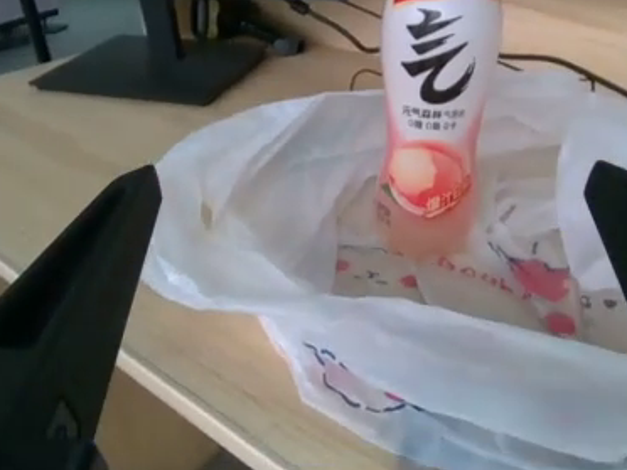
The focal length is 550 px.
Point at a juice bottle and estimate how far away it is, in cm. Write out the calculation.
Location: (442, 10)
Edges: (385, 75), (490, 83)
Size in pixels = √((490 - 385)² + (83 - 75)²) = 105 px
Actual size ≈ 5.9 cm
Distance from the camera = focal length × actual size / size in pixels = 550 × 5.9 / 105 = 30.9 cm
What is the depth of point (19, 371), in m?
0.07
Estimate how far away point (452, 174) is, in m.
0.34
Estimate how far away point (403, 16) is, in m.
0.29
